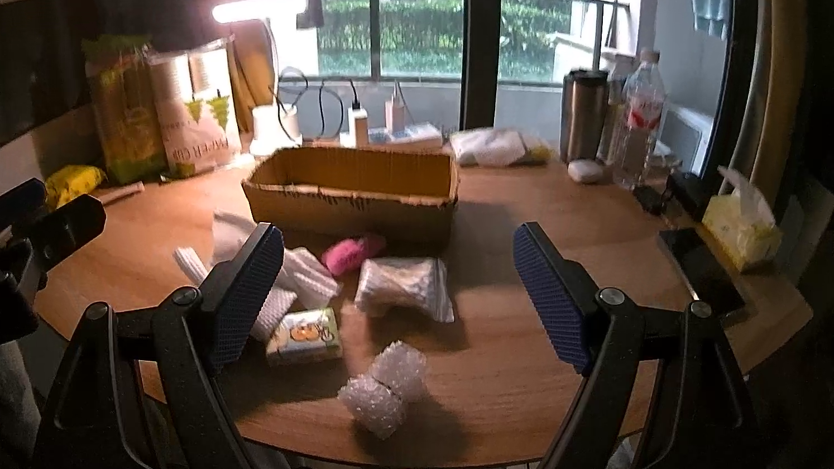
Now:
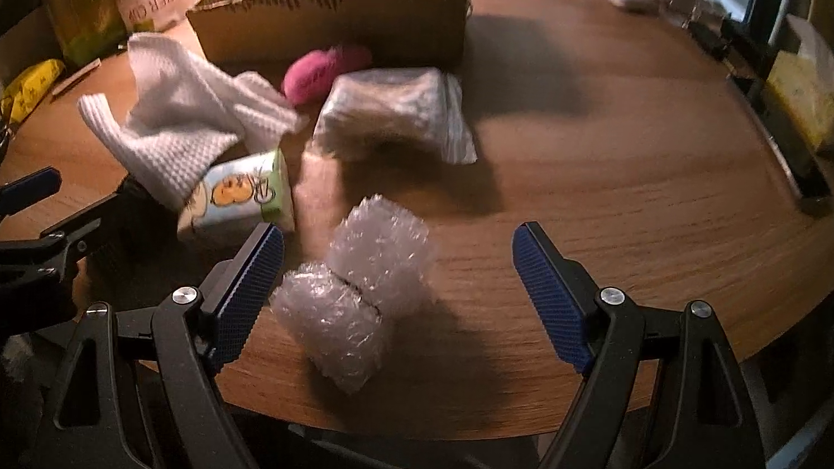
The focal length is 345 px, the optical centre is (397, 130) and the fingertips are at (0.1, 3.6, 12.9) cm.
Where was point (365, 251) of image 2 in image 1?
[393, 368]
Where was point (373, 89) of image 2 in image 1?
[391, 273]
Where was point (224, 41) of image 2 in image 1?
[271, 211]
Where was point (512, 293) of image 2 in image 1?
[472, 392]
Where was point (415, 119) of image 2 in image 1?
[417, 295]
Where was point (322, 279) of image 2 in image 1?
[369, 382]
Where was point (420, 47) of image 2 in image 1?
[420, 236]
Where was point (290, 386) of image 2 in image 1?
[344, 441]
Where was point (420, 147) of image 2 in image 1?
[420, 311]
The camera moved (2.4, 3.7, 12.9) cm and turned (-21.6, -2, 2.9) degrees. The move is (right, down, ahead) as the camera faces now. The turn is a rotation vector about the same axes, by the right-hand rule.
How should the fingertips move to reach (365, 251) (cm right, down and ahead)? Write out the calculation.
Match in image 1: (393, 368)
Lens distortion: too large to triangulate
Estimated depth ~ 12.3 cm
Right of the camera ~ -1.2 cm
Down from the camera ~ 4.5 cm
From the fingertips = (right, down, depth) - fingertips = (-1.2, 4.5, 12.3) - (0.1, 3.6, 12.9) = (-1.3, 0.9, -0.6) cm
Would closing now pinch that exact spot? yes
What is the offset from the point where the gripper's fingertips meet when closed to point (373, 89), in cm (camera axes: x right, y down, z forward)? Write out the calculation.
Match in image 1: (391, 273)
Lens distortion: too large to triangulate
Estimated depth ~ 20.8 cm
Right of the camera = (x - centre x) * depth / focal length = (373 - 397) * 20.8 / 345 = -1.4 cm
Down from the camera = (y - centre y) * depth / focal length = (89 - 130) * 20.8 / 345 = -2.5 cm
From the fingertips = (right, down, depth) - fingertips = (-1.4, -2.5, 20.8) - (0.1, 3.6, 12.9) = (-1.5, -6.1, 7.9) cm
Would closing now pinch that exact spot? no
